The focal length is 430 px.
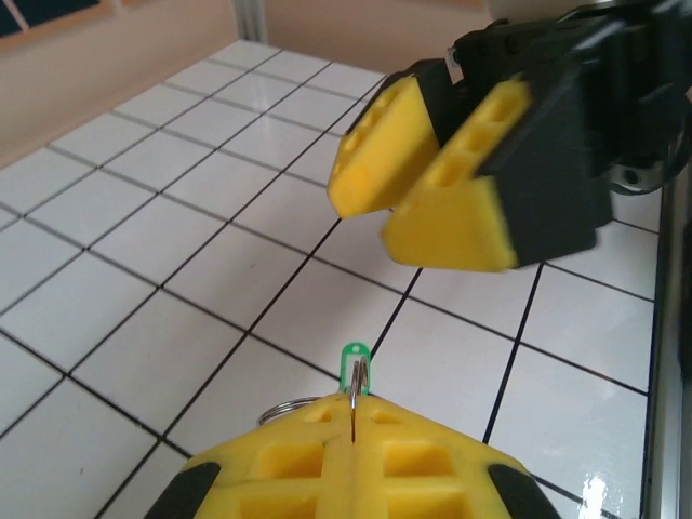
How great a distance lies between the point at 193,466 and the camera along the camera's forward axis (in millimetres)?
64

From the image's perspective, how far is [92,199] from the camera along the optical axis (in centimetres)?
47.1

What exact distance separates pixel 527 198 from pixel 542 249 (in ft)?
0.062

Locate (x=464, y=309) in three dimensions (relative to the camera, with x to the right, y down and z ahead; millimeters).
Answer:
(105, 42, 372)

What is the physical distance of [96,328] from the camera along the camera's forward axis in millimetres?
358

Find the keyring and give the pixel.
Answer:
(353, 409)

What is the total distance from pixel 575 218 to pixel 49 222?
49.5cm

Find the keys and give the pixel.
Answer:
(359, 364)

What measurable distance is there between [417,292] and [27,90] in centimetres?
54.6

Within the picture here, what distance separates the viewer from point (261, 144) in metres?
0.544

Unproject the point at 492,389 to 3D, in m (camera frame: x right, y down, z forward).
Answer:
(0.113, 0.097, 0.323)

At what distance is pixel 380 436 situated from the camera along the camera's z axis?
72 mm

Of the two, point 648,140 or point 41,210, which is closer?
point 648,140

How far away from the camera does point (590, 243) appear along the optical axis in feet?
0.449

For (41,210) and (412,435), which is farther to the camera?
(41,210)

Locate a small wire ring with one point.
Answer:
(282, 410)

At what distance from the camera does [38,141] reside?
1.793 ft

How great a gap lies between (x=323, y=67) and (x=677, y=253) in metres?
0.551

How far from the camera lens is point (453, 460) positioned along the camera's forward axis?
0.066 metres

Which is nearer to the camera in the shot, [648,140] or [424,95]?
[648,140]
